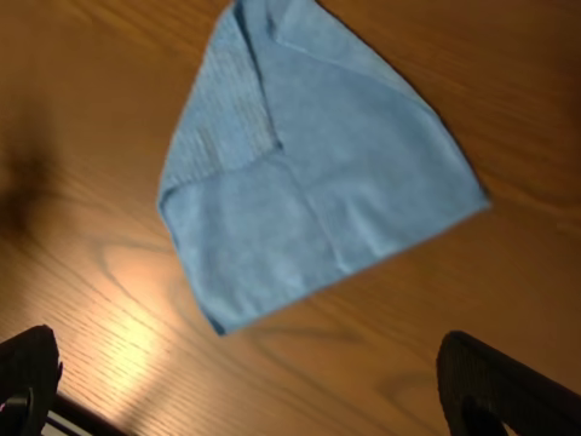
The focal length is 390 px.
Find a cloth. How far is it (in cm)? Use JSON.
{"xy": [317, 176], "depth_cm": 39.5}
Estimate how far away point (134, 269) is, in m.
0.417
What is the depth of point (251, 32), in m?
0.406
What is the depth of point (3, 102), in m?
0.440
